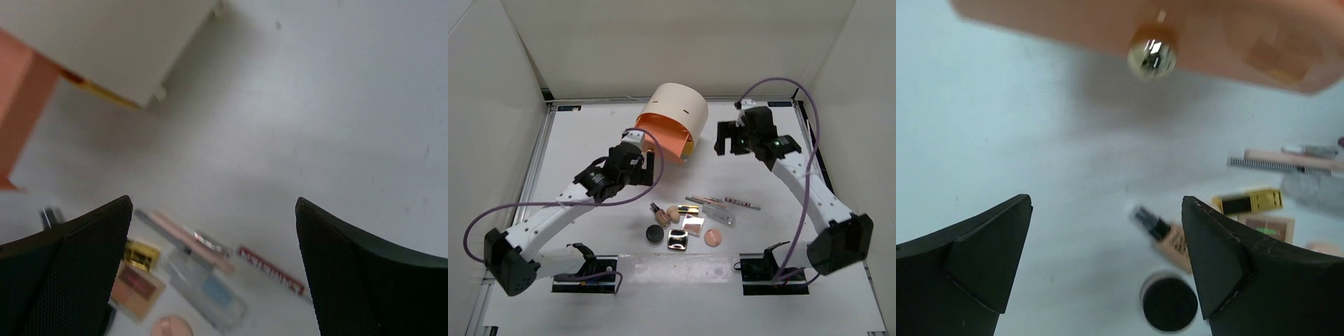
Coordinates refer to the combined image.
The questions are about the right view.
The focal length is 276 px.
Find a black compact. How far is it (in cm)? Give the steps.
Pixel: (1169, 303)
Edge pixels: (1148, 321), (1186, 283)
Size in pixels = √((1186 - 1148)² + (321 - 283)²) = 54 px
Real size ≈ 6.1 cm
Depth = focal length · real size / size in pixels = 276 · 6.1 / 54 = 31.2 cm
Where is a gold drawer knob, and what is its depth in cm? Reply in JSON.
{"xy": [1152, 58], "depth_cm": 11.9}
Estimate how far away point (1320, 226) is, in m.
0.342
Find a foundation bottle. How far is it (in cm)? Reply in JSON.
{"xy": [1165, 238], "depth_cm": 29.9}
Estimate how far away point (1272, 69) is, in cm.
13.5
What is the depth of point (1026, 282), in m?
0.320
